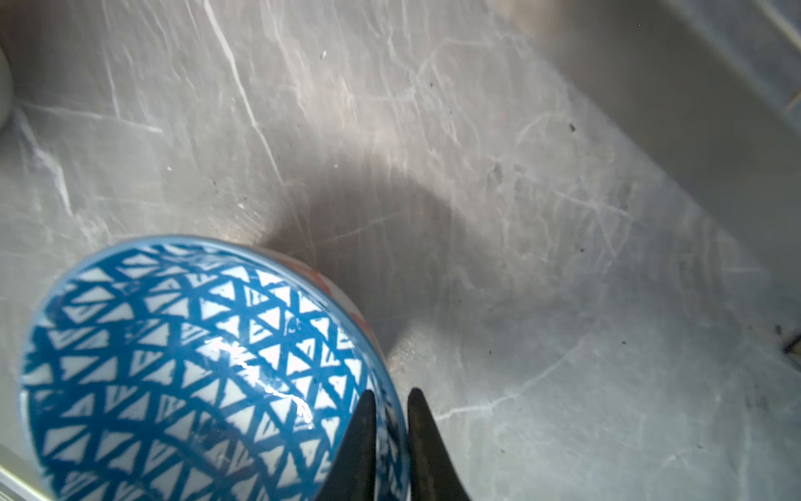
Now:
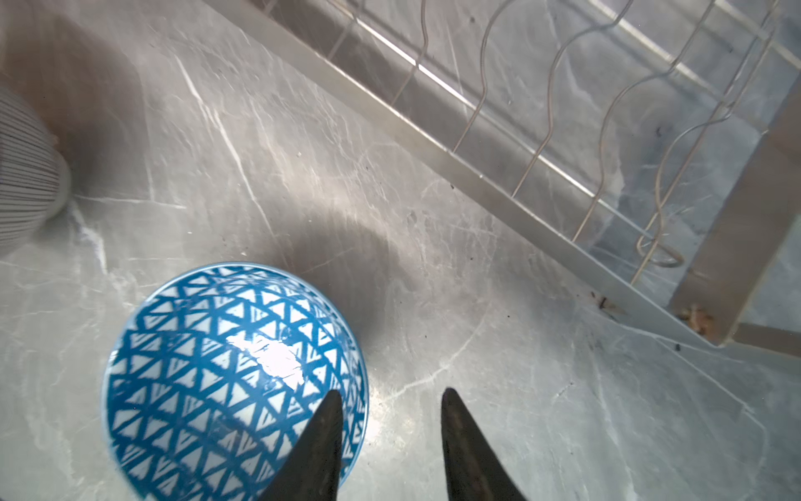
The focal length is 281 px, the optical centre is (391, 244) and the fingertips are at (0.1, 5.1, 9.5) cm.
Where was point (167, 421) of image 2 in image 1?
[132, 432]
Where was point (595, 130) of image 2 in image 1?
out of view
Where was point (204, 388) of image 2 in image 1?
[184, 385]
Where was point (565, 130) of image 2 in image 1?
out of view
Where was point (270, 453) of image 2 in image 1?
[270, 477]
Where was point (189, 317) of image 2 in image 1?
[152, 300]
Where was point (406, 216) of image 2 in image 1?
[487, 171]
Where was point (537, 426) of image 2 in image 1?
[632, 489]
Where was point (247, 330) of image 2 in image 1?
[241, 316]
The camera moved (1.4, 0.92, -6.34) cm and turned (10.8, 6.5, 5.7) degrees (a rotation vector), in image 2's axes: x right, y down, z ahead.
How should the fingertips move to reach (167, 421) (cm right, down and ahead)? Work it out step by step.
In image 1: (132, 432)
Lens distortion: small
With the camera's turn undone = (132, 432) rotated by (-10.8, -6.5, -5.7) degrees = (35, 595)
Shift in y = 595 - 421 = 174 px
Pixels from centre = 595 - 244 = 351 px
Depth = (focal length * move down - pixels from centre * move ahead) / shift = (281 * 0.92 - 351 * (-6.34)) / 174 = (258.52 - (-2225.34)) / 174 = 2483.86 / 174 = 14.3 cm
Right of the camera ≈ -11.5 cm
Down from the camera ≈ 8.4 cm
From the fingertips = (right, down, depth) - fingertips = (-11.5, 8.4, 14.3) - (0.1, 5.1, 9.5) = (-11.6, 3.3, 4.8) cm
Would the fingertips close on that exact spot? no
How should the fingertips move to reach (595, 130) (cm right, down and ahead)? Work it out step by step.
In image 1: out of view, so can't triangulate
Depth by eye ≈ 19.3 cm
Right of the camera ≈ 14.0 cm
Down from the camera ≈ -7.4 cm
From the fingertips = (right, down, depth) - fingertips = (14.0, -7.4, 19.3) - (0.1, 5.1, 9.5) = (13.9, -12.5, 9.8) cm
Would the fingertips close on that exact spot? no
